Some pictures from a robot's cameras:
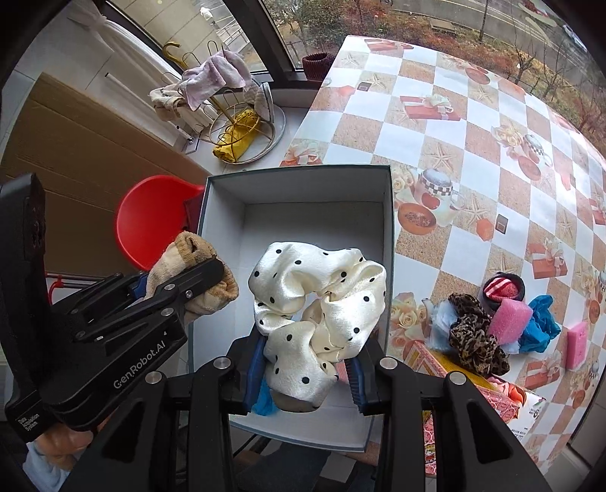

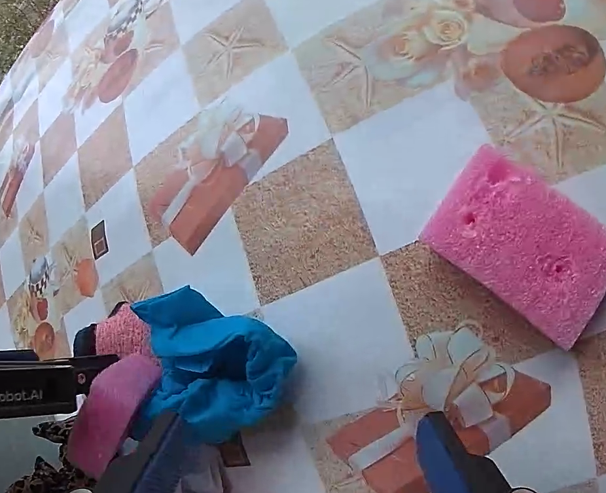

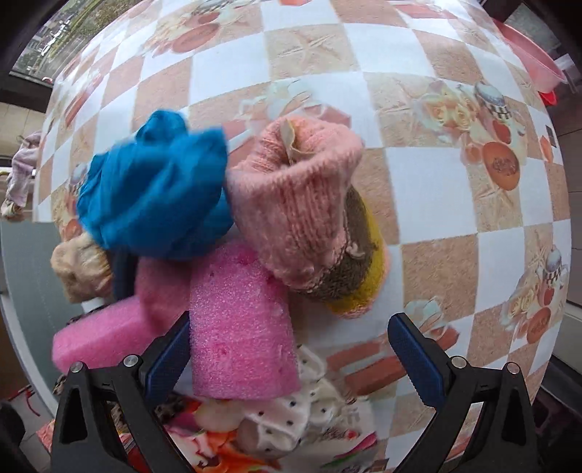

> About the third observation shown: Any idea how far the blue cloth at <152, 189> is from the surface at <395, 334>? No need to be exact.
around 5 in
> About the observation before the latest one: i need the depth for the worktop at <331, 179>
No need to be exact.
around 8 in
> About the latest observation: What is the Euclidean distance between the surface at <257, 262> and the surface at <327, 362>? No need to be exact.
around 4 in
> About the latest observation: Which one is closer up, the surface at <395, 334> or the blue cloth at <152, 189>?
the blue cloth at <152, 189>
